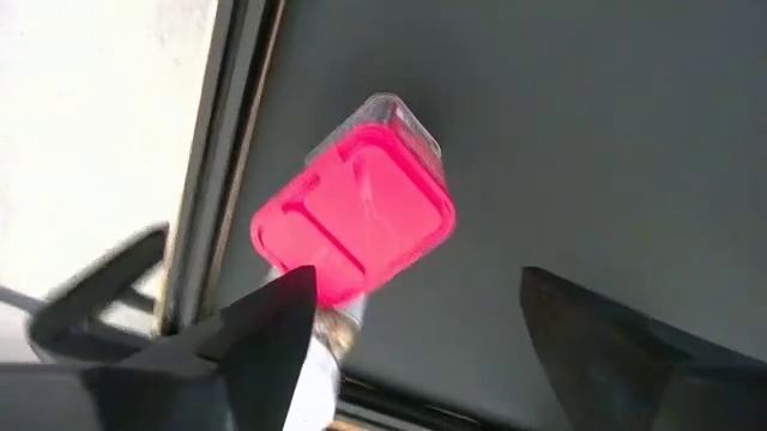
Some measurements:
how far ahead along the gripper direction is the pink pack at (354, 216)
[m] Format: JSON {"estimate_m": 0.025}
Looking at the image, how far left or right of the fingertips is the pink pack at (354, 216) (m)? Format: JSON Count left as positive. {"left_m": 0.021}
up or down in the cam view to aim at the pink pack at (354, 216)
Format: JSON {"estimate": "up"}
